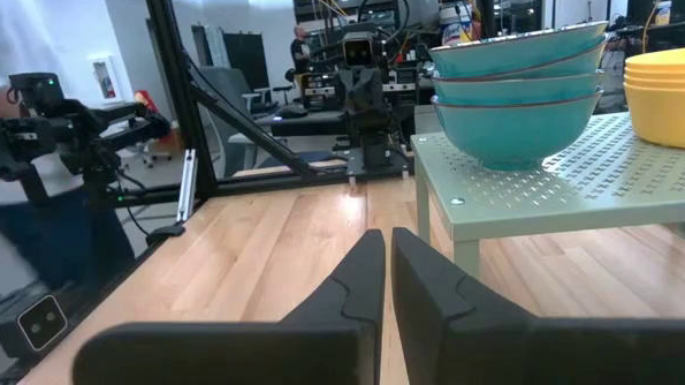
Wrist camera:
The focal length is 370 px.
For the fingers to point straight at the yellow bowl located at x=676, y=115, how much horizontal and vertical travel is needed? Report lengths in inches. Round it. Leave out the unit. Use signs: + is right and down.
[9, 0]
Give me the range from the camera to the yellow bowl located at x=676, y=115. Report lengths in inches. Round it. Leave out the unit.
11
